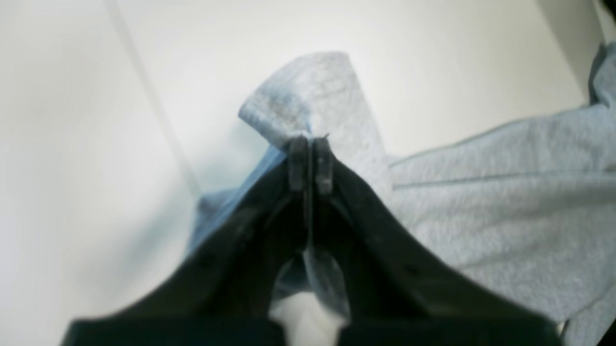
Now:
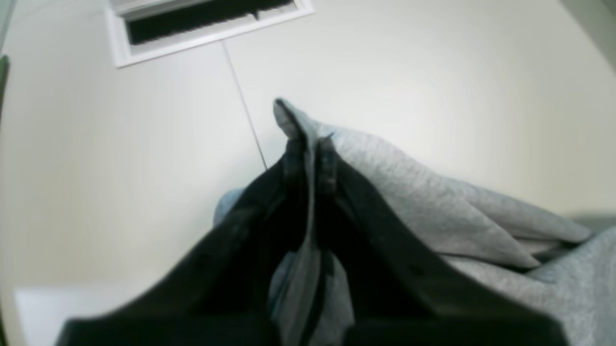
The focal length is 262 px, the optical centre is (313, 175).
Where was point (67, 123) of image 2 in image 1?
out of view
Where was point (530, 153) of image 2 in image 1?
[425, 26]
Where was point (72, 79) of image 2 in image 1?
out of view
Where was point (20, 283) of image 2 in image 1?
out of view
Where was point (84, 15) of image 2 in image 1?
out of view
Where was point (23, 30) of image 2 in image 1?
out of view
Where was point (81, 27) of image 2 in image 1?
out of view
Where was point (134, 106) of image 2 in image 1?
out of view
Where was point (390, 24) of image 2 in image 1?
out of view
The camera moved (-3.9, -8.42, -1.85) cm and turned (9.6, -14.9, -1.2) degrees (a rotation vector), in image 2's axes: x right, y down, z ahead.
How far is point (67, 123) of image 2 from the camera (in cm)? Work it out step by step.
Same point in image 1: out of view, so can't triangulate
Estimated depth ~ 26.5 cm
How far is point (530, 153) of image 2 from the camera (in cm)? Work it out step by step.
Same point in image 1: (425, 26)
Lens distortion: small
Without the rotation = (425, 26) rotated by (-9.6, 14.9, 1.2) degrees = (507, 65)
Disparity in y = 65 - 153 = -88 px
Pixels from centre = 65 - 175 = -110 px
Depth = (focal length * move down - pixels from centre * move ahead) / disparity = (262 * (-8.42) - (-110) * (-1.85)) / (-88) = (-2206.04 - 203.5) / (-88) = -2409.54 / (-88) = 27.4 cm
